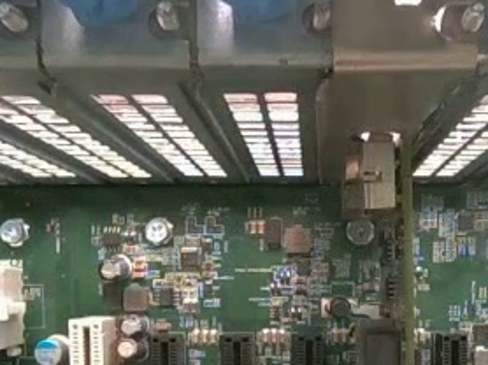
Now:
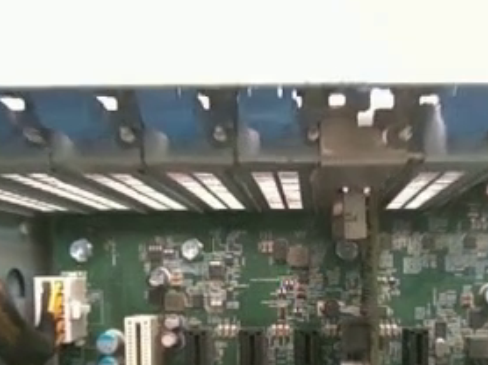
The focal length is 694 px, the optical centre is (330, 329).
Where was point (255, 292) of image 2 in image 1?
[241, 286]
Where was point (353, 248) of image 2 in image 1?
[369, 229]
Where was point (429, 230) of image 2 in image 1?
[466, 207]
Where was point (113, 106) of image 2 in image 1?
out of view
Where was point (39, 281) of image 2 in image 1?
out of view
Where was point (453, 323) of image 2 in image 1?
out of view
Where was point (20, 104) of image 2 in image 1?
out of view
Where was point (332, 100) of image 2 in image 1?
out of view
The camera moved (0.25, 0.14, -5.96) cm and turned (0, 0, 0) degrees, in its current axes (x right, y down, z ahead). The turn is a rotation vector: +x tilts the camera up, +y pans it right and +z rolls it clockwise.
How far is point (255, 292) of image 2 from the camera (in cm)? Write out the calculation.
Same point in image 1: (241, 286)
Lens distortion: small
With the camera's turn undone = (241, 286) rotated by (0, 0, 0) degrees = (241, 286)
Disparity in x = 241 - 255 = -14 px
Pixels from centre = 241 - 330 = -89 px
Depth = (focal length · move right - pixels from centre · move ahead) / disparity = (694 · 0.25 - (-89) · (-5.96)) / (-14) = (173.5 - 530.44) / (-14) = -356.94 / (-14) = 25.5 cm
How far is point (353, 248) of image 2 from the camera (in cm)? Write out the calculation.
Same point in image 1: (369, 229)
Lens distortion: small
With the camera's turn undone = (369, 229) rotated by (0, 0, 0) degrees = (369, 229)
Disparity in y = 229 - 248 = -19 px
Pixels from centre = 229 - 329 = -100 px
Depth = (focal length · move down - pixels from centre · move ahead) / disparity = (694 · 0.14 - (-100) · (-5.96)) / (-19) = (97.16 - 596) / (-19) = -498.84 / (-19) = 26.3 cm
